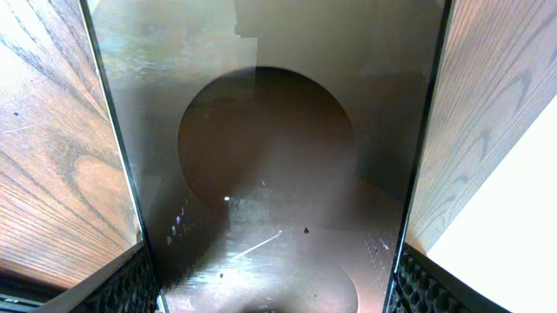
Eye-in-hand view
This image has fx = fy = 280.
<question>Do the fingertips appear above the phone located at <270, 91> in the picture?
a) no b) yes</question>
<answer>a</answer>
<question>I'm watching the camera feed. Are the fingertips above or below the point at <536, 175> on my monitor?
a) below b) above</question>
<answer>a</answer>
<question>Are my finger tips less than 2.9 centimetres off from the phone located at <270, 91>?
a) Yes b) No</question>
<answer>b</answer>
